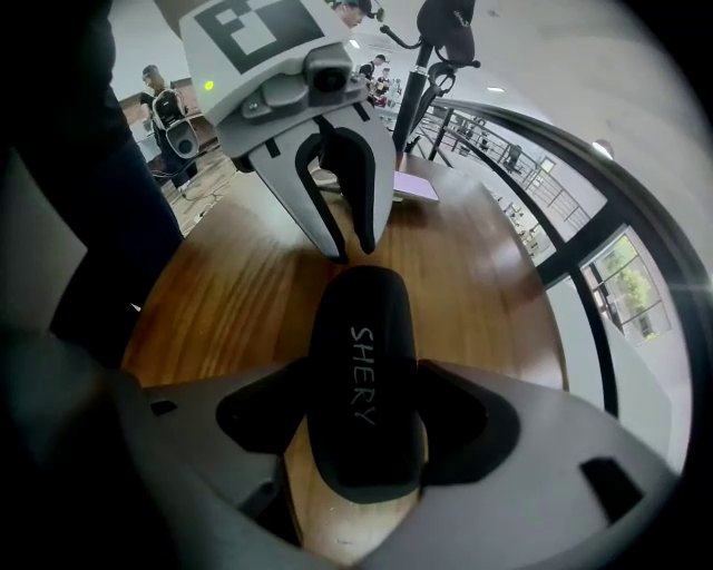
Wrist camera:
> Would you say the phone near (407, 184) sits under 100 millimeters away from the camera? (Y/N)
N
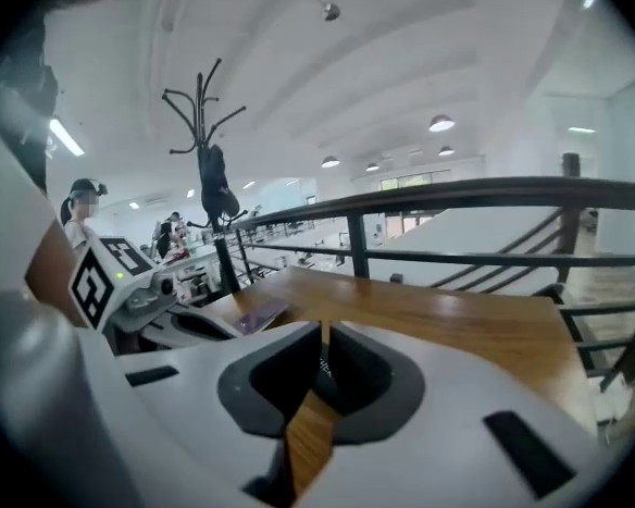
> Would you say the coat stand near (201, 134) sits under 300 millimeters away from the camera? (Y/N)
N
